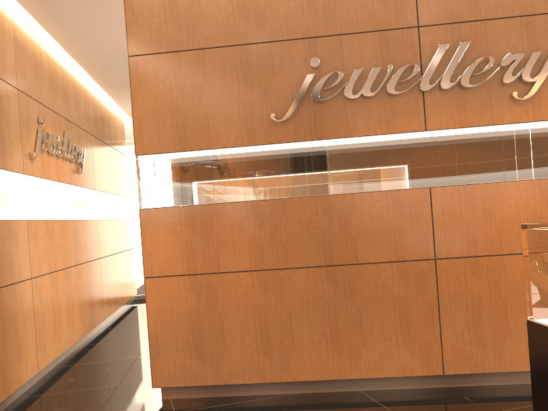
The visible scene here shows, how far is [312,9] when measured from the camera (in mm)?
4387

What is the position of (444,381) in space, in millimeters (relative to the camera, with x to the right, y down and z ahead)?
(1234, 1273, 4305)

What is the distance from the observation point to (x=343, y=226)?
4.34 metres

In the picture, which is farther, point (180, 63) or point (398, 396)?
point (180, 63)

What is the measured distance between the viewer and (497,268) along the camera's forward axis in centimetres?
422

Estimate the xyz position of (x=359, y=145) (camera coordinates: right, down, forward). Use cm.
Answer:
(62, -44, 434)

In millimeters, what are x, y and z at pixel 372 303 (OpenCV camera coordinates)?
(714, 709, 4314)

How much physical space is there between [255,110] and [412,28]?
1267 mm

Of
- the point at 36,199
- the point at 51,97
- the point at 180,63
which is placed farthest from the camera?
the point at 51,97

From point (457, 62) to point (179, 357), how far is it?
293cm

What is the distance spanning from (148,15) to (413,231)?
8.28ft

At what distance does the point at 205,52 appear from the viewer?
4.47 meters

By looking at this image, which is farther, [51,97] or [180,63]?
[51,97]

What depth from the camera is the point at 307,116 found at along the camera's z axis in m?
4.38

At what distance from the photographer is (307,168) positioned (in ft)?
14.4

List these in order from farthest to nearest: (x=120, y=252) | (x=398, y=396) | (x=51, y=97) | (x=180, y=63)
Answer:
1. (x=120, y=252)
2. (x=51, y=97)
3. (x=180, y=63)
4. (x=398, y=396)

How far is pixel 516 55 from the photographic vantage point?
4.16 meters

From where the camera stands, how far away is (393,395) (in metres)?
4.21

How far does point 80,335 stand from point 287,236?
11.6 feet

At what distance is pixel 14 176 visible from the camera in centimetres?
507

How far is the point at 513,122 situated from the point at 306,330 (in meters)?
2.08

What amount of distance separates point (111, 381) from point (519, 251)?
11.5ft

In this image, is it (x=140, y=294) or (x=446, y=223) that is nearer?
(x=446, y=223)
